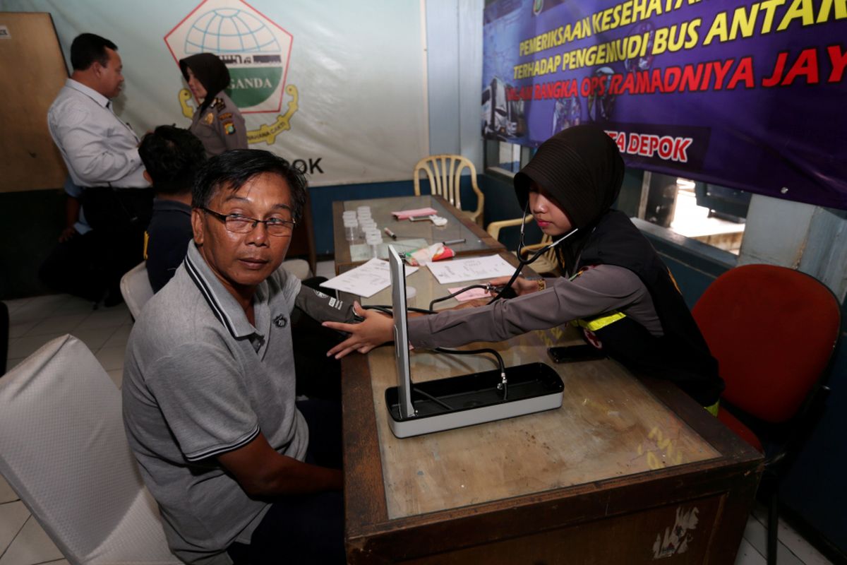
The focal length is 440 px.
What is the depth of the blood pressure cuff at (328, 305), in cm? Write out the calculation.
Edges: (295, 297), (360, 321)
Actual size ~ 20.7 cm
Apparent size = sqrt((360 - 295)**2 + (321 - 297)**2) = 69 px
Distance from the camera = focal length * actual size / apparent size = 440 * 20.7 / 69 = 132.0 cm
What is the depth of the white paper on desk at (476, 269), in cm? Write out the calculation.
Edges: (432, 275), (512, 265)
Actual size ~ 31.3 cm
Apparent size = sqrt((512 - 432)**2 + (275 - 265)**2) = 81 px
Distance from the camera = focal length * actual size / apparent size = 440 * 31.3 / 81 = 170.0 cm
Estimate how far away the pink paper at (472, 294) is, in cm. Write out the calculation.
Edges: (451, 293), (490, 293)
Actual size ~ 13.1 cm
Apparent size = 490 - 451 = 39 px
Distance from the camera = focal length * actual size / apparent size = 440 * 13.1 / 39 = 147.8 cm
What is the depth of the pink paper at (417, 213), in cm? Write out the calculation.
Edges: (393, 216), (437, 210)
Actual size ~ 26.9 cm
Apparent size = sqrt((437 - 393)**2 + (216 - 210)**2) = 44 px
Distance from the camera = focal length * actual size / apparent size = 440 * 26.9 / 44 = 269.0 cm
